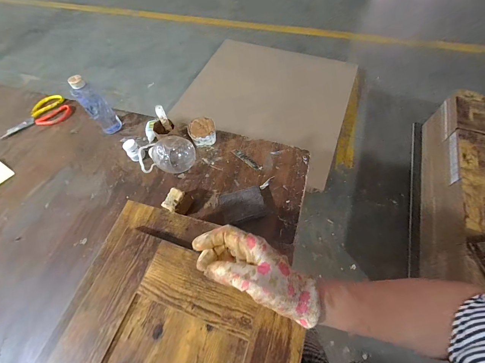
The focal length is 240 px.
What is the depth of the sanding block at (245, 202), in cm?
56.4
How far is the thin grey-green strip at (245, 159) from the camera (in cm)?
64.7
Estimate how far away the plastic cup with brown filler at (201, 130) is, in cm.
66.7
